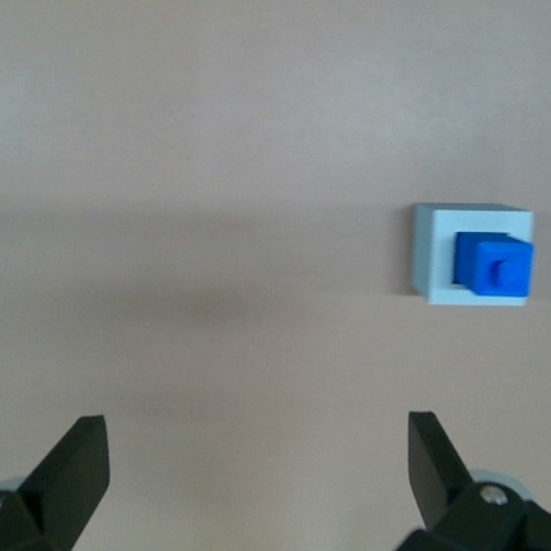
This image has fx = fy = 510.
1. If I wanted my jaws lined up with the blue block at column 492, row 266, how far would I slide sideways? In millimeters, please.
Approximately 172 mm right.
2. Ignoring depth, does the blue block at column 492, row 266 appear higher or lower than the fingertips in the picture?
The blue block at column 492, row 266 is higher in the picture.
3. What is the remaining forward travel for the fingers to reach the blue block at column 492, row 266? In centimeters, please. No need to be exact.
Estimated 27 cm.
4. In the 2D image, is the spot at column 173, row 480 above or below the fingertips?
The spot at column 173, row 480 appears below the fingertips in the 2D image.
